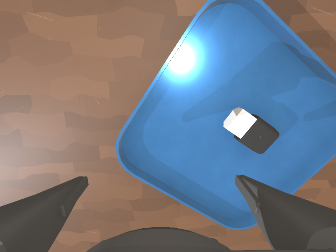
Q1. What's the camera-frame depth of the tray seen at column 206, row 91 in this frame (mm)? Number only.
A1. 140

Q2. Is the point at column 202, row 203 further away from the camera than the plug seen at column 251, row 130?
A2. Yes

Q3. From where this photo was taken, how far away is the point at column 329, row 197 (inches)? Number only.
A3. 7.2

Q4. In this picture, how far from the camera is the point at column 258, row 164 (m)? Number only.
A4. 0.164

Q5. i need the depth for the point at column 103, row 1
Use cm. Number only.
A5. 12.0

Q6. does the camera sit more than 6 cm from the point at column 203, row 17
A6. Yes

